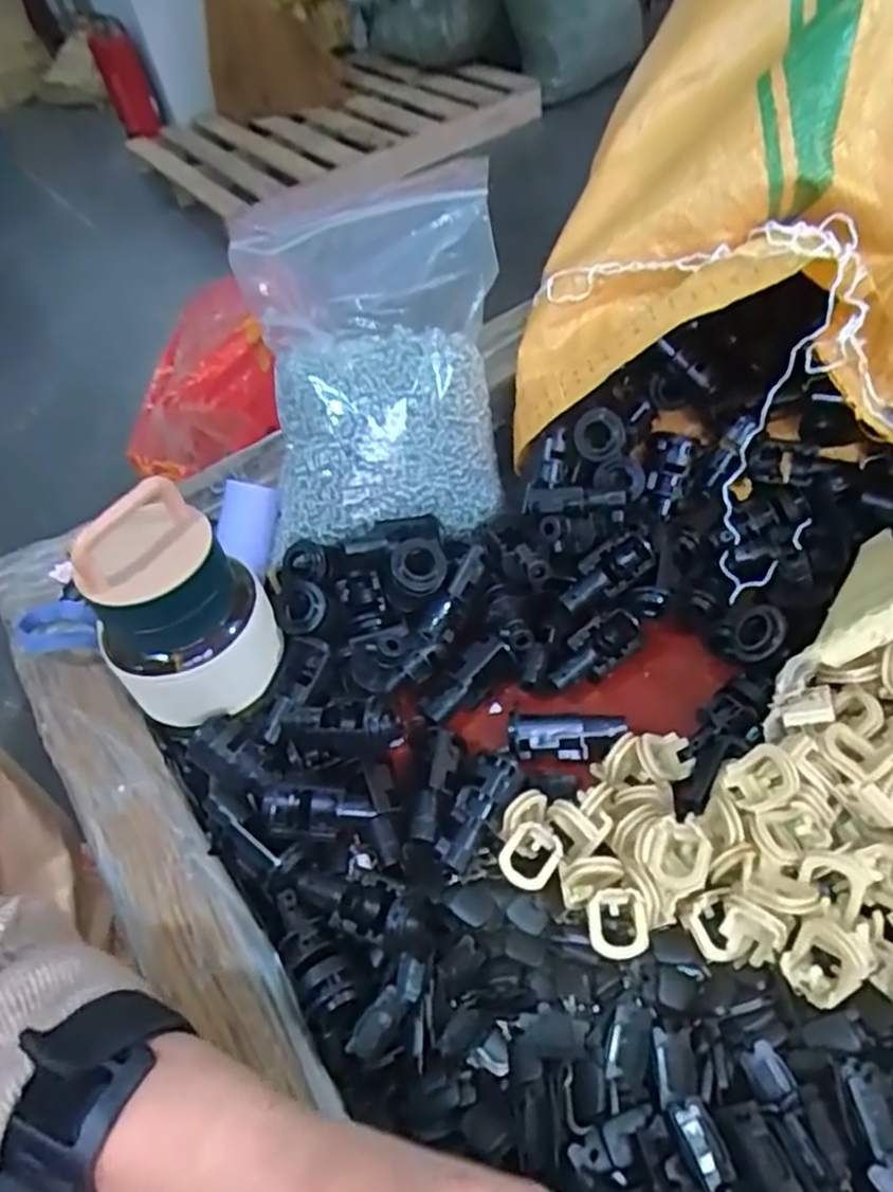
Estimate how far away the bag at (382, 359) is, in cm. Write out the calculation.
Edge pixels: (336, 185), (333, 543)
True span: about 19.1 cm
Span in the image = sqrt((336 - 333)^2 + (543 - 185)^2) = 358 px
Focal length: about 780 px
Distance = focal length * true span / span in the image = 780 * 19.1 / 358 = 41.6 cm
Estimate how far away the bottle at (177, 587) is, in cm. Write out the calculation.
Edge pixels: (99, 516), (251, 706)
True span: about 11.2 cm
Span in the image = sqrt((251 - 99)^2 + (706 - 516)^2) = 243 px
Distance = focal length * true span / span in the image = 780 * 11.2 / 243 = 36.0 cm
